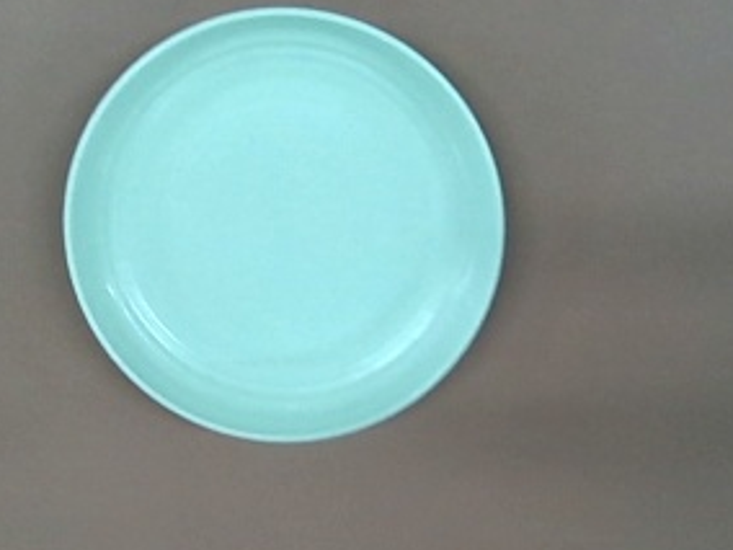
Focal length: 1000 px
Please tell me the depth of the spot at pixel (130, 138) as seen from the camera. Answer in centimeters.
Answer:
45.1 centimetres.
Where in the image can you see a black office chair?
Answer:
I don't see the black office chair anywhere in the frame.
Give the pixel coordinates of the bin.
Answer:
I can't see the bin here.
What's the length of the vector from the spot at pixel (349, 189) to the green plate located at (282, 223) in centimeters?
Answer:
3.5 centimetres.
